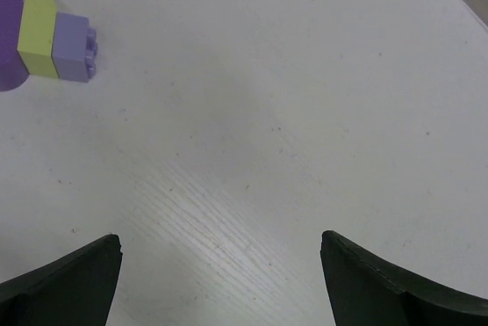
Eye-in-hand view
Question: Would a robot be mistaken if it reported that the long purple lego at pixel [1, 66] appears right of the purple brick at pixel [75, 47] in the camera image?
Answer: yes

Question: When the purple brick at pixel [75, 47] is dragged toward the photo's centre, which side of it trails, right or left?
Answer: left

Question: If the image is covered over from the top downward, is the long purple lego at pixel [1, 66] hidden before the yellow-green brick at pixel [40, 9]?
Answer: no

